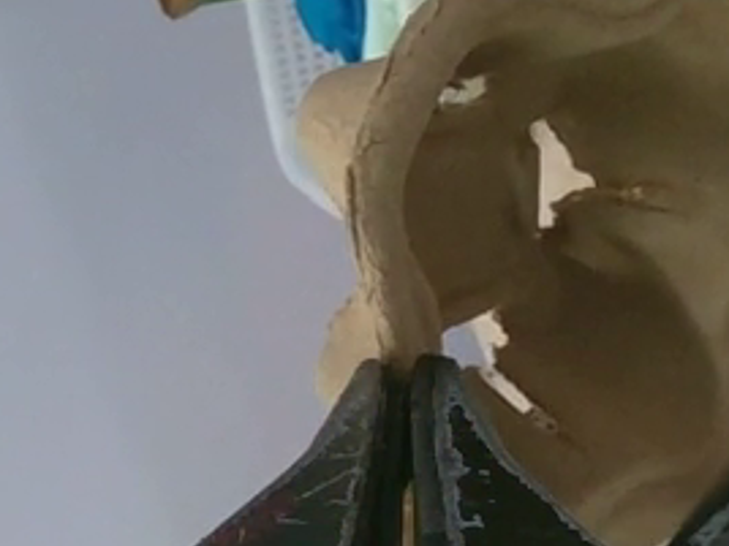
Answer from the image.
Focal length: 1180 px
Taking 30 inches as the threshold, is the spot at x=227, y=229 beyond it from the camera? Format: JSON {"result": true}
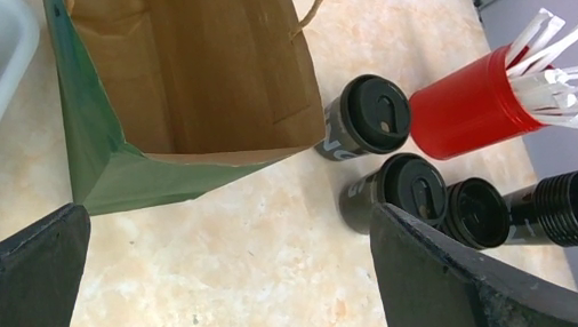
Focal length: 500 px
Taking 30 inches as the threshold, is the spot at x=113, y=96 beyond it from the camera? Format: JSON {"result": false}
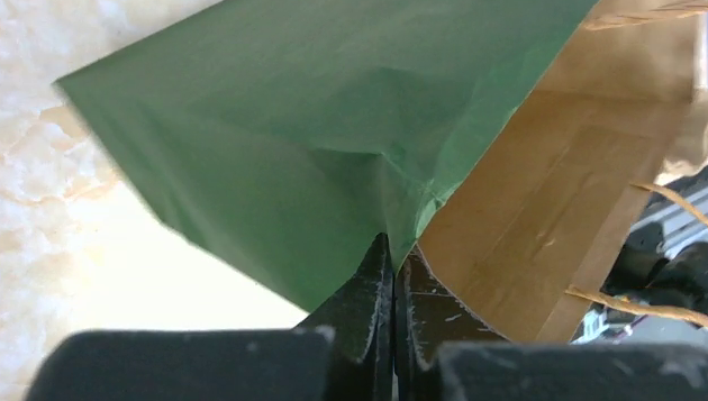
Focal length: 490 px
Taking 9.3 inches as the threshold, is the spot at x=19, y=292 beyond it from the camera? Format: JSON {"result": true}
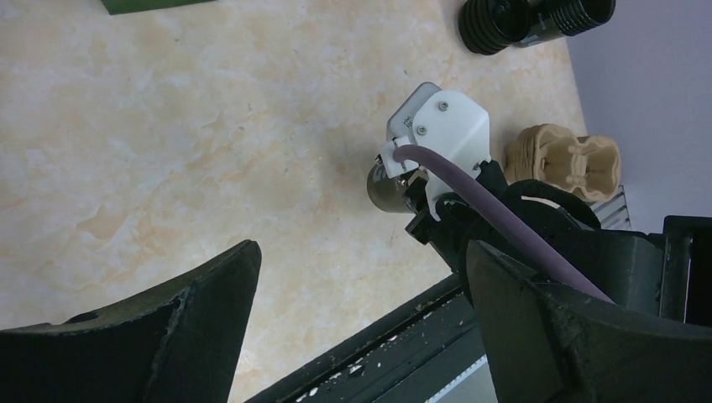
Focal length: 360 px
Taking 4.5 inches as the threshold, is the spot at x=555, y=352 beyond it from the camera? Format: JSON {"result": false}
